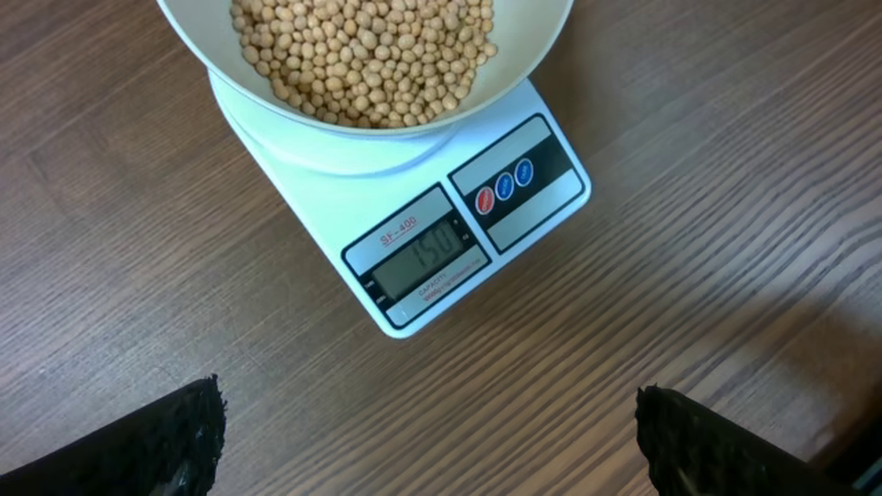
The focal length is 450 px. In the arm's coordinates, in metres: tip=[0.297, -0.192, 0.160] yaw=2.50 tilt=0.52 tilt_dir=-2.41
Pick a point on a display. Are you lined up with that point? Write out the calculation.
Display: at (430, 252)
Going straight down, the gripper lands at: (407, 322)
Error right in the picture: about 0.012 m
Error up in the picture: about 0.039 m
Picture right, in the arm's axes = (cos(yaw), sin(yaw)) = (cos(2.50), sin(2.50)) = (-0.801, 0.598)
Picture up, in the arm's axes = (-sin(yaw), cos(yaw)) = (-0.598, -0.801)
Move = error right * picture right + error up * picture up = 0.012 * (-0.801, 0.598) + 0.039 * (-0.598, -0.801) = (-0.033, -0.024) m
New position = tip + move = (0.297, -0.192) + (-0.033, -0.024) = (0.264, -0.216) m
Length of the move = sqrt((-0.033)^2 + (-0.024)^2) = 0.041 m
Lined up (within 0.02 m)? 0.041 >= 0.02, so no
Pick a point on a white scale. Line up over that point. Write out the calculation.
White scale: at (433, 205)
Going straight down, the gripper lands at: (407, 322)
Error right in the picture: about 0.012 m
Error up in the picture: about 0.065 m
Picture right, in the arm's axes = (cos(yaw), sin(yaw)) = (cos(2.50), sin(2.50)) = (-0.801, 0.598)
Picture up, in the arm's axes = (-sin(yaw), cos(yaw)) = (-0.598, -0.801)
Move = error right * picture right + error up * picture up = 0.012 * (-0.801, 0.598) + 0.065 * (-0.598, -0.801) = (-0.048, -0.045) m
New position = tip + move = (0.297, -0.192) + (-0.048, -0.045) = (0.249, -0.237) m
Length of the move = sqrt((-0.048)^2 + (-0.045)^2) = 0.066 m
Lined up before moving (within 0.02 m)? 0.066 >= 0.02, so no
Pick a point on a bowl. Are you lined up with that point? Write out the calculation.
Bowl: at (528, 19)
Going straight down, the gripper lands at: (407, 322)
Error right in the picture: about 0.052 m
Error up in the picture: about 0.148 m
Picture right, in the arm's axes = (cos(yaw), sin(yaw)) = (cos(2.50), sin(2.50)) = (-0.801, 0.598)
Picture up, in the arm's axes = (-sin(yaw), cos(yaw)) = (-0.598, -0.801)
Move = error right * picture right + error up * picture up = 0.052 * (-0.801, 0.598) + 0.148 * (-0.598, -0.801) = (-0.130, -0.087) m
New position = tip + move = (0.297, -0.192) + (-0.130, -0.087) = (0.167, -0.279) m
Length of the move = sqrt((-0.130)^2 + (-0.087)^2) = 0.156 m
Lined up (within 0.02 m)? 0.156 >= 0.02, so no
